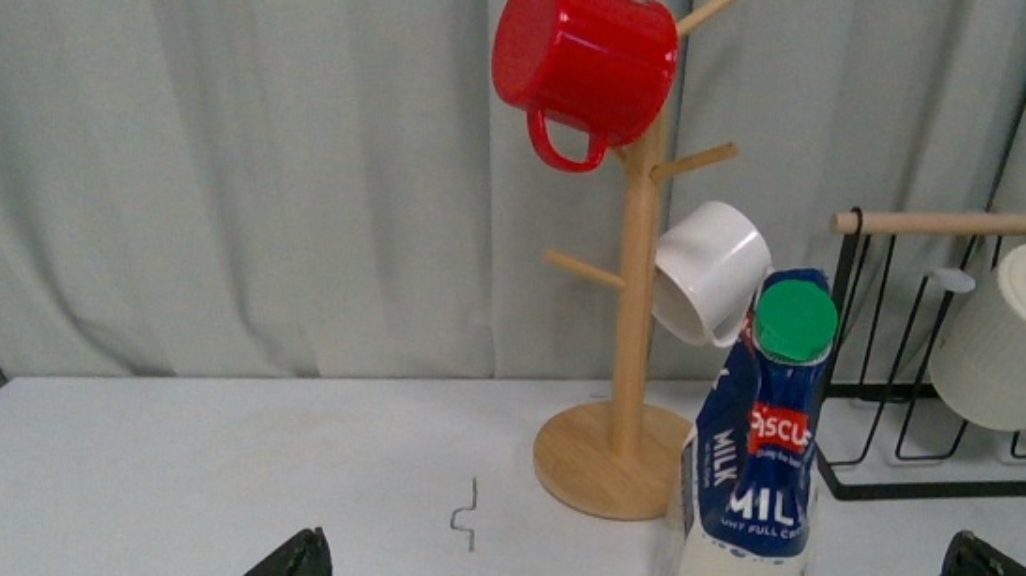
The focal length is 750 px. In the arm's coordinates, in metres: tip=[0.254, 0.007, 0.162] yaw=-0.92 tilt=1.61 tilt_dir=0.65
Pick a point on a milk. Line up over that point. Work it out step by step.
Milk: pixel (753, 483)
Going straight down, the gripper lands: below the picture
Error right in the picture ≈ 0.073 m
Error up in the picture ≈ 0.158 m
Picture right, in the arm's axes = (cos(yaw), sin(yaw)) = (cos(-0.92), sin(-0.92)) = (0.606, -0.796)
Picture up, in the arm's axes = (-sin(yaw), cos(yaw)) = (0.796, 0.606)
Move = error right × picture right + error up × picture up = 0.073 × (0.606, -0.796) + 0.158 × (0.796, 0.606) = (0.170, 0.038) m
New position = tip + move = (0.254, 0.007) + (0.170, 0.038) = (0.424, 0.045) m
Length of the move = √(0.170² + 0.038²) = 0.174 m
Already lined up (within 0.02 m)? 0.174 ≥ 0.02, so no
